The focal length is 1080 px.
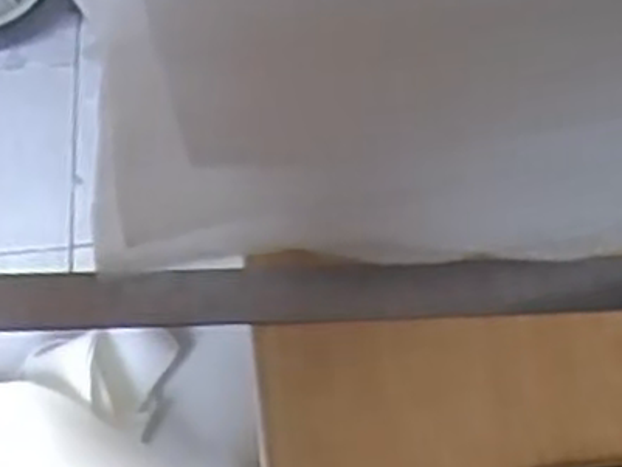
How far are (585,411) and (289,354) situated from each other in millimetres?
117

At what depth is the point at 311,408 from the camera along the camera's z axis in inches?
16.40

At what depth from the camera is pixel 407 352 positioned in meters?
0.431

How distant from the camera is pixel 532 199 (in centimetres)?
45.2

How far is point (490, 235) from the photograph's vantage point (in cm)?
45.7

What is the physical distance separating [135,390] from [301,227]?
0.859 metres

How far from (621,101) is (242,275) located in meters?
0.177

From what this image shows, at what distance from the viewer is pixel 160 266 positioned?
450mm

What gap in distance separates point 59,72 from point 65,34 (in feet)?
0.216

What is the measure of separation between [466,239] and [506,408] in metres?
0.076

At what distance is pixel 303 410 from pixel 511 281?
0.368 ft

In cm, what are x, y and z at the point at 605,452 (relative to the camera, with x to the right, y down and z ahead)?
(11.1, 8.2, 40.6)

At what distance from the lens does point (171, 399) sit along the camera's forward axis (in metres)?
1.302

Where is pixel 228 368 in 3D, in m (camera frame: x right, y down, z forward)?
(-0.095, 0.157, 1.286)

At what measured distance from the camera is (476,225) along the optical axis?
45.4 cm

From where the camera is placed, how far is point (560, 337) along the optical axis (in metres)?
0.443

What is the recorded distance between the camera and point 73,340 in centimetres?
127.4

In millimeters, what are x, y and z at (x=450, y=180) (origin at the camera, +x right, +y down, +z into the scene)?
(58, -22, 446)
